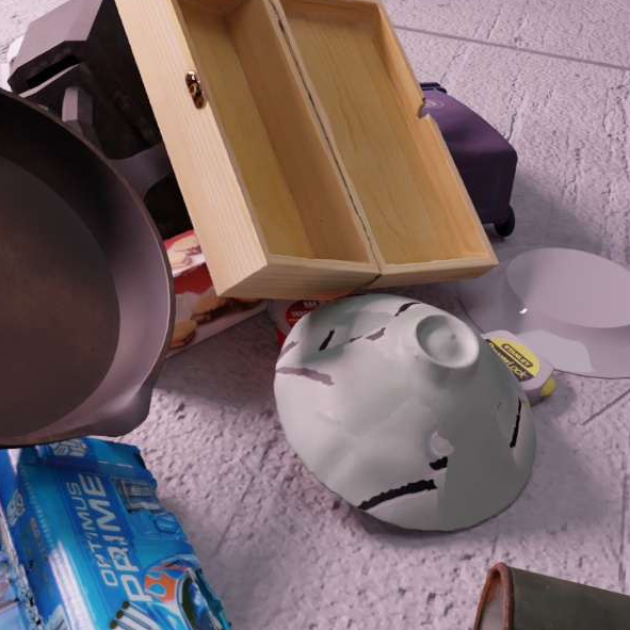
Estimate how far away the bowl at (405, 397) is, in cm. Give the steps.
Endpoints: (277, 415), (532, 415)
Actual size ≈ 15.2 cm
Size in pixels = 532 - 277 = 255 px
Focal length ≈ 980 px
Distance = focal length * actual size / size in pixels = 980 * 15.2 / 255 = 58.4 cm
